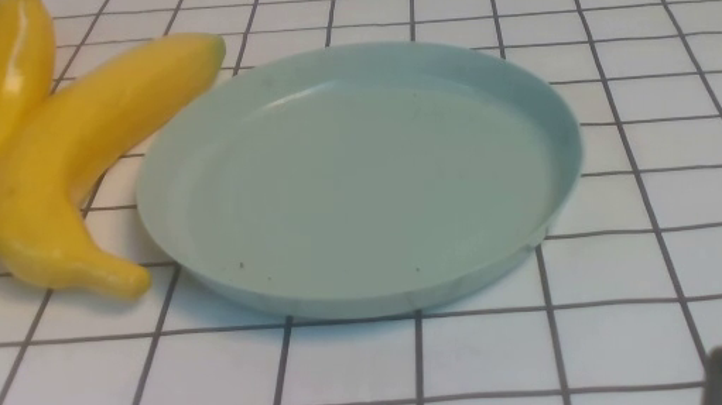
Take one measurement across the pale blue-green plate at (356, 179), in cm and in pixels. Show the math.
True size ~ 18.1 cm
Opposite edges: (137, 192), (579, 170)
Size in the image = sqrt((579 - 137)**2 + (192 - 170)**2) = 443 px
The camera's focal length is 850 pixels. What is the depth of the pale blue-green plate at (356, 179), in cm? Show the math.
Distance = focal length * true size / size in the image = 850 * 18.1 / 443 = 34.7 cm
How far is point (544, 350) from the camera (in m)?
0.30
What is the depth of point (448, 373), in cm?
29.1
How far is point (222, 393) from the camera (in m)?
0.29
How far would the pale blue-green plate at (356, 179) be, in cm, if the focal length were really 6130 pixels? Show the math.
Distance = focal length * true size / size in the image = 6130 * 18.1 / 443 = 250.5 cm
